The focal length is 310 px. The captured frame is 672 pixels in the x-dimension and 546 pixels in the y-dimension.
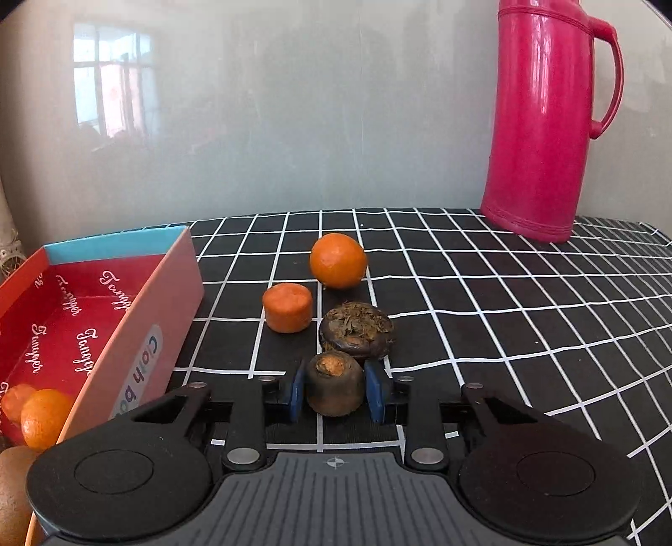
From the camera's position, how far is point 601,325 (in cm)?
18.9

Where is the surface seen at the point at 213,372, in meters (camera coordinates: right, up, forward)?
(-0.071, -0.048, 0.168)

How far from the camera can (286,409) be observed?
9.5cm

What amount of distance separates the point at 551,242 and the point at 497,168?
0.11 metres

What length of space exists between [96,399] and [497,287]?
272 millimetres

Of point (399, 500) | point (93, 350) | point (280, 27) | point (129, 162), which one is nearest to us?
point (399, 500)

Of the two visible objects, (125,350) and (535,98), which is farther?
(535,98)

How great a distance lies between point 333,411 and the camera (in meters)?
0.13

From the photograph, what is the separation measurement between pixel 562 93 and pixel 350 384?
0.36m

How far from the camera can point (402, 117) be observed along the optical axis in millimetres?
343

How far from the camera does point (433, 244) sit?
29.4 cm

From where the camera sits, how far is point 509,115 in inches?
10.91

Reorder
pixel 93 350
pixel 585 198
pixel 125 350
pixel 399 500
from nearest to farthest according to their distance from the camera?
pixel 399 500 < pixel 125 350 < pixel 93 350 < pixel 585 198

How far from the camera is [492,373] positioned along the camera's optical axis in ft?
0.54

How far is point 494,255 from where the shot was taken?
0.912ft

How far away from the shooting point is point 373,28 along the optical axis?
10.89 inches

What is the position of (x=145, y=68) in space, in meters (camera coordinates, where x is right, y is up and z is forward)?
(-0.246, 0.286, 0.273)

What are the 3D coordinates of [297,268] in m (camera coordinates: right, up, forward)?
(-0.032, 0.018, 0.262)

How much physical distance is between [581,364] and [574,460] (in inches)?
6.29

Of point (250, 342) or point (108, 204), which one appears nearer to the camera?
point (250, 342)

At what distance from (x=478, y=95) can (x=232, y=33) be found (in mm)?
320

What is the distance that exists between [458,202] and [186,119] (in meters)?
0.38
